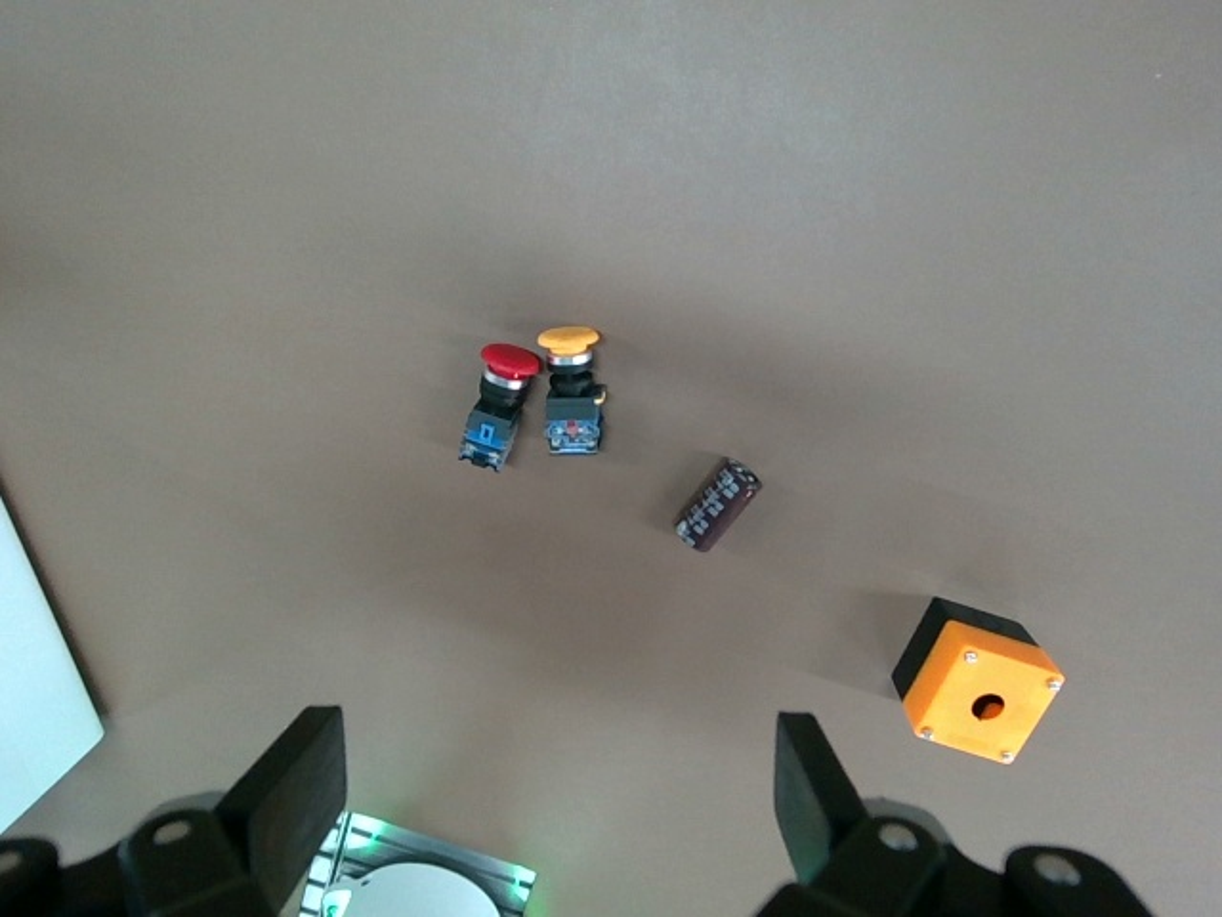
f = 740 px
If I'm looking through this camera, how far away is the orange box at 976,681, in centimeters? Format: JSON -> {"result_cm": 48.2}
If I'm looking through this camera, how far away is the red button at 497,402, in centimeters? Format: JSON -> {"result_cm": 47.5}
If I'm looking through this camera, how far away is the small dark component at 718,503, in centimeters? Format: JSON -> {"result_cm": 49.1}
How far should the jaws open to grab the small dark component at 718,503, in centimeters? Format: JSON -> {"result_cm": 3.3}
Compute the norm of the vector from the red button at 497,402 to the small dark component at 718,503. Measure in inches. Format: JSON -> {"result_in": 6.3}
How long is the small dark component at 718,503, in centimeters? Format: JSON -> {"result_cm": 6.4}
